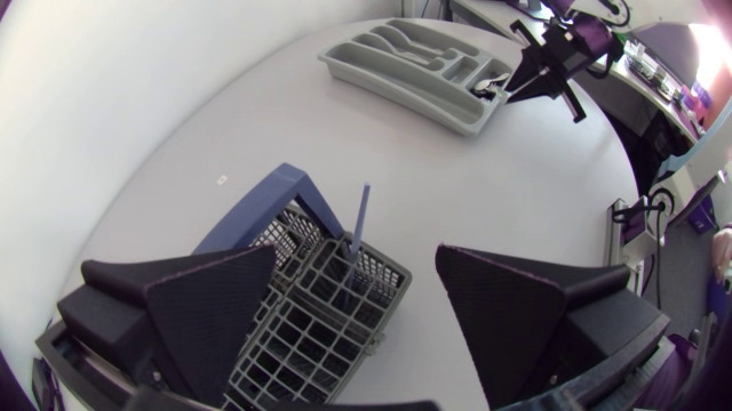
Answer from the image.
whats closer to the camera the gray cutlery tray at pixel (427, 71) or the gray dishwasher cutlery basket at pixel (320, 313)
The gray dishwasher cutlery basket
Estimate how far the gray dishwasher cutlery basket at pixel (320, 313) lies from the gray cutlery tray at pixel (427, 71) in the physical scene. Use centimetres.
Roughly 44.1 centimetres
